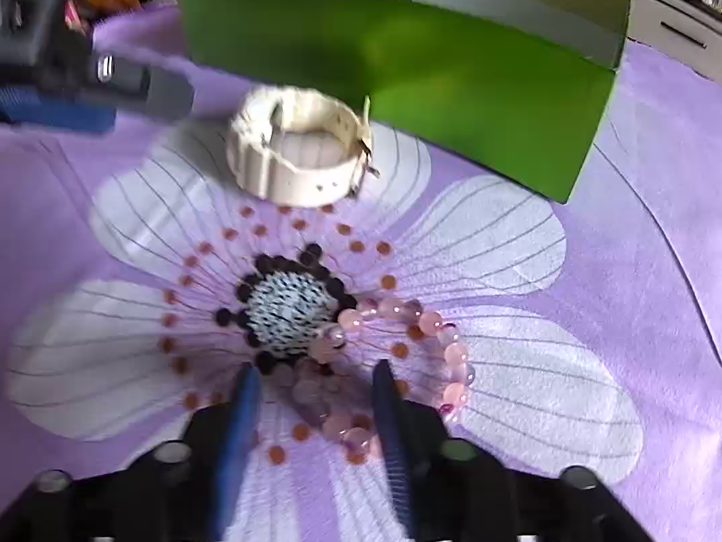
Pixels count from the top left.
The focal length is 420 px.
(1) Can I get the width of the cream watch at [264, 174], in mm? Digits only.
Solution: 61
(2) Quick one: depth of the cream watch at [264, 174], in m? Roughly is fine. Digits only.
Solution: 0.16
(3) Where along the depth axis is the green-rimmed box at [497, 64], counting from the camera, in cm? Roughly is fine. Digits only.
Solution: 15
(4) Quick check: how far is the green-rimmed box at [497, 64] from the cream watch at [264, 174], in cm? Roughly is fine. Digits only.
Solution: 11
